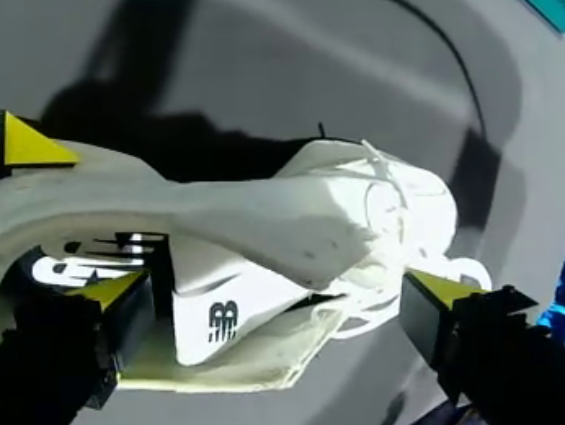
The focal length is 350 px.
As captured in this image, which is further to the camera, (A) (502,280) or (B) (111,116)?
(A) (502,280)

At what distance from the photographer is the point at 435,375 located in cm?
40.2

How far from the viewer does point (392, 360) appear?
1.098 ft

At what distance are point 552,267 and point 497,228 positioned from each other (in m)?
0.402

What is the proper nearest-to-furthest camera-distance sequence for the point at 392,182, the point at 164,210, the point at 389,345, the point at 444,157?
1. the point at 164,210
2. the point at 392,182
3. the point at 444,157
4. the point at 389,345

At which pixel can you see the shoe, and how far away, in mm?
[235, 224], 101 mm

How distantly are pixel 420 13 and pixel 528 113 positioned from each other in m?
0.252

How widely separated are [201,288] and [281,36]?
0.156 m

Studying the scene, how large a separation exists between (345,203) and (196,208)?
6.6cm

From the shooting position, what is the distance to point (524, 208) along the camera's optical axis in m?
0.415

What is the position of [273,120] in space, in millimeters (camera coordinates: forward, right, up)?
(202, -5, 55)

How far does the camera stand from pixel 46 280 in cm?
12.5

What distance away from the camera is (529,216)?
1.421 feet

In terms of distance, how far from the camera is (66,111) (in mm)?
147

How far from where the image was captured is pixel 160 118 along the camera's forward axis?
6.75 inches

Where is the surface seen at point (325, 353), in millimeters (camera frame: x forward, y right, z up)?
(280, 37, -123)

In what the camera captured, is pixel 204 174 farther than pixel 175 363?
Yes

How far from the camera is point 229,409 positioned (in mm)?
251
